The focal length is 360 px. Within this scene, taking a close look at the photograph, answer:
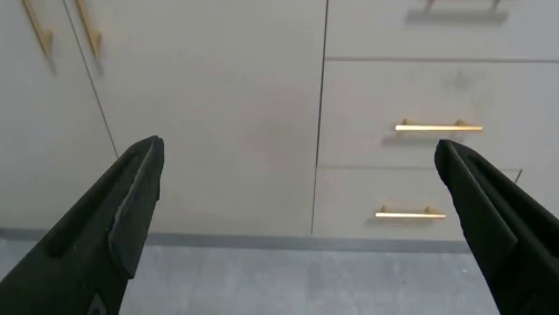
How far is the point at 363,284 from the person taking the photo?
820 millimetres

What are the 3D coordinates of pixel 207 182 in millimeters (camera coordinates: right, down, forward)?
(-142, 50, 724)

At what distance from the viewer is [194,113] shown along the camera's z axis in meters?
0.628

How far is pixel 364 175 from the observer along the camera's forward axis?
0.687 m

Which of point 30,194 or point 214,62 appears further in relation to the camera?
point 30,194

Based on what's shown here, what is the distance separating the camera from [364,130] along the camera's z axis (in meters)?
0.628

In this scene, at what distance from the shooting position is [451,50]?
0.542 m

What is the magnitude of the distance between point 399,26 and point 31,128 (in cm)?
66.5

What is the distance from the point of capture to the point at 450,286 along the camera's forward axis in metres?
0.815

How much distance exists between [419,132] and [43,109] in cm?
66.5

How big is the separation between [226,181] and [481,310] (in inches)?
23.95

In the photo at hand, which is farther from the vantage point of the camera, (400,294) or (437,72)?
(400,294)

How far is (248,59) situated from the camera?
1.846 feet

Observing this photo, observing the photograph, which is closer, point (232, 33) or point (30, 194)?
point (232, 33)

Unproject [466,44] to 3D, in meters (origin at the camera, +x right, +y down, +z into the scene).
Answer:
(0.276, -0.167, 0.537)

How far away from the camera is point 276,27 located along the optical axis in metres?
0.530

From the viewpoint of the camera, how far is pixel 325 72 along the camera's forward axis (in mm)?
568

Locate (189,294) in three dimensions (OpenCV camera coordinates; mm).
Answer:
(-208, 316, 835)

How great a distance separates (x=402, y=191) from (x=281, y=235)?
0.896ft

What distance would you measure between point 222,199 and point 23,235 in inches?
23.27

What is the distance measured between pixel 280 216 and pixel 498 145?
1.414 feet
